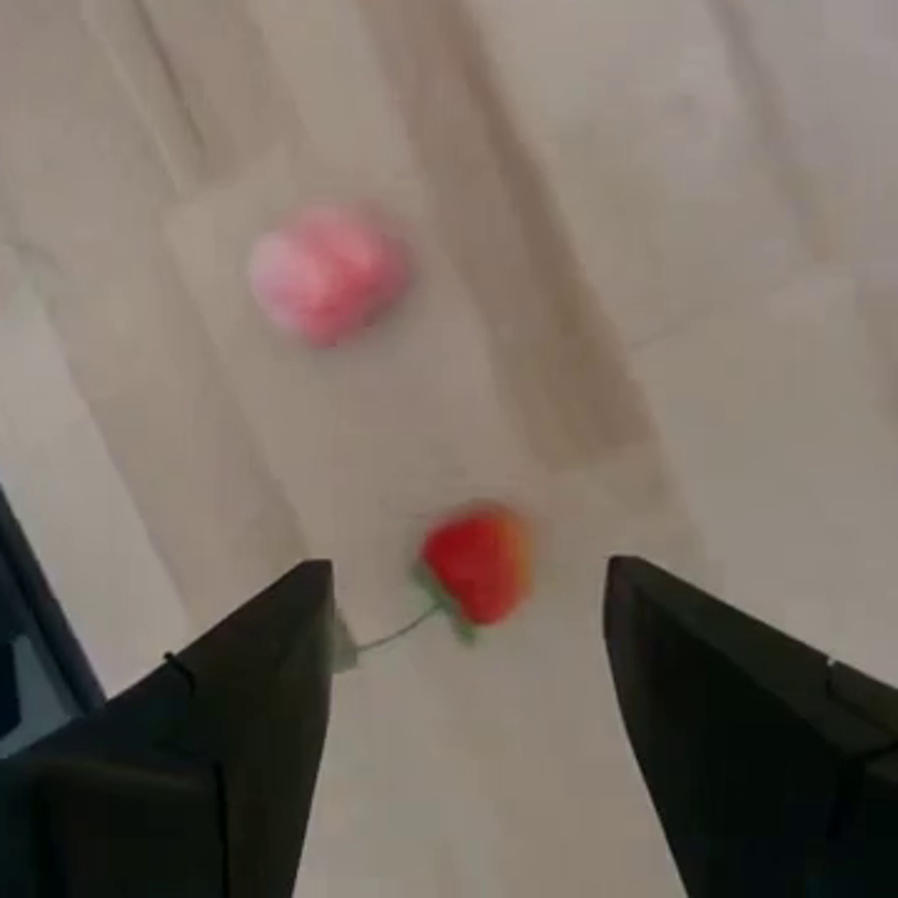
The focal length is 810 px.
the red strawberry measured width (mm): 28
